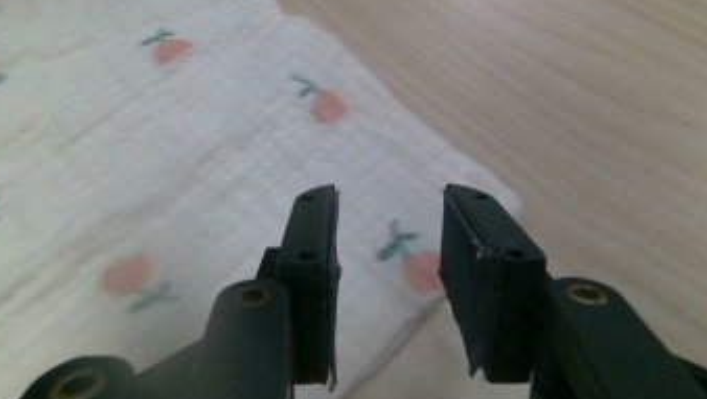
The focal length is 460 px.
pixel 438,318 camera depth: 5.4 in
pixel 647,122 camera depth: 6.5 in
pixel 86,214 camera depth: 6.6 in
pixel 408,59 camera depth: 7.5 in
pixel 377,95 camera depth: 7.2 in
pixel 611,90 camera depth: 6.9 in
